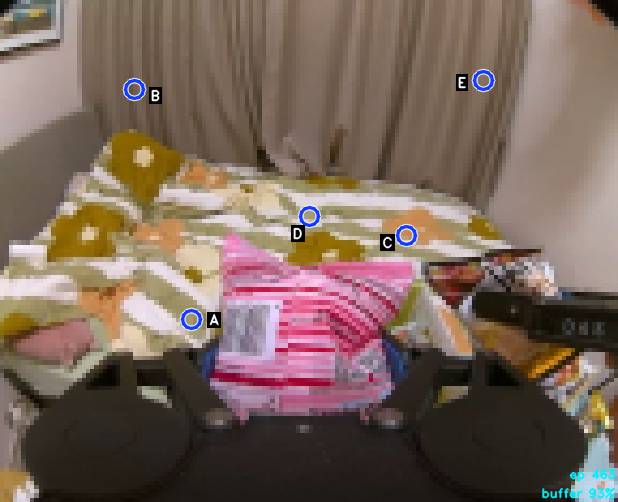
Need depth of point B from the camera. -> 0.981 m
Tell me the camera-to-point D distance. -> 1.011 m
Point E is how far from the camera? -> 0.945 m
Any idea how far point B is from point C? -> 1.363 m
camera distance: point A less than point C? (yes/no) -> yes
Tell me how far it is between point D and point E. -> 1.105 m
